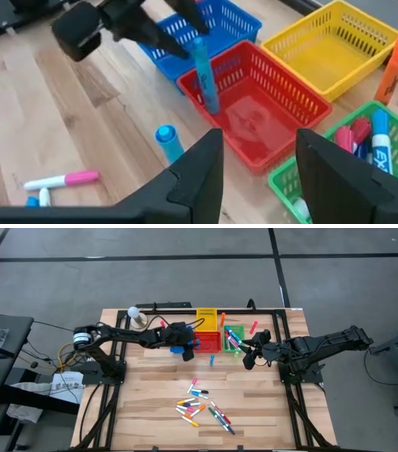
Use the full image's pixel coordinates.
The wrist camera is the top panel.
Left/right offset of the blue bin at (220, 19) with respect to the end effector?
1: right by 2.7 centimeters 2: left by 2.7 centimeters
2
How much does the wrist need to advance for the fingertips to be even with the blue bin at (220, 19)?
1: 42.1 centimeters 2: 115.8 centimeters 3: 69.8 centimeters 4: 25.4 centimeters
1
